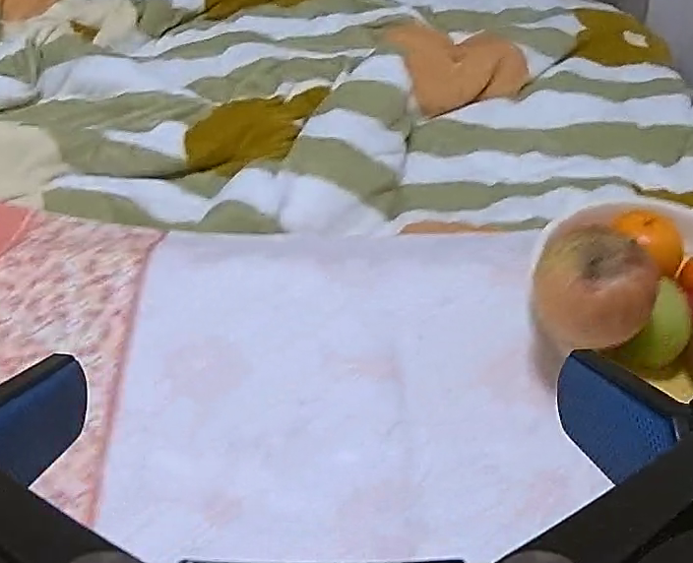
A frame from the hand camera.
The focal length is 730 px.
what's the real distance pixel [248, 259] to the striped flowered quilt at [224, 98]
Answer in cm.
Around 53.8 centimeters
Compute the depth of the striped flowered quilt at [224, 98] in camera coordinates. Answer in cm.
Around 98.4 centimeters
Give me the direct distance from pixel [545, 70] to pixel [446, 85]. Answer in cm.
Around 19.2 centimeters
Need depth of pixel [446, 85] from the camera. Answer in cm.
Around 100.6 centimeters
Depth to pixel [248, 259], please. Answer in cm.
Around 51.0 centimeters
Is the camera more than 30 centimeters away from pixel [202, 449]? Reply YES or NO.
YES
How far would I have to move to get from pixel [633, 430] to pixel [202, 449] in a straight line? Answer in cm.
Around 31.8 centimeters
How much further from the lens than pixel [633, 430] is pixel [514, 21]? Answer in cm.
Around 107.2 centimeters
